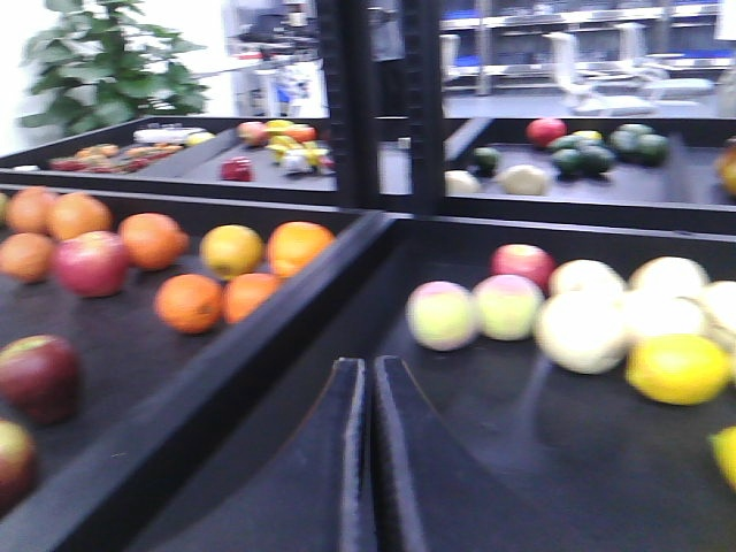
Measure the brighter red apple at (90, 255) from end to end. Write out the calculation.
Real size ≈ 9.1 cm
Endpoints: (90, 232), (90, 296)
Size in the image = 296 - 232 = 64 px
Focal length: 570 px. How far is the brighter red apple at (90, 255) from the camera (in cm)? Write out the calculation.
Depth = focal length * real size / size in the image = 570 * 9.1 / 64 = 81.0 cm
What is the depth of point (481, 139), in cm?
146.3
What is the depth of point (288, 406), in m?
0.549
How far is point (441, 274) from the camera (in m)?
0.846
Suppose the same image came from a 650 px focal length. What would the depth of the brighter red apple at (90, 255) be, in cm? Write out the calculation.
Depth = focal length * real size / size in the image = 650 * 9.1 / 64 = 92.4 cm
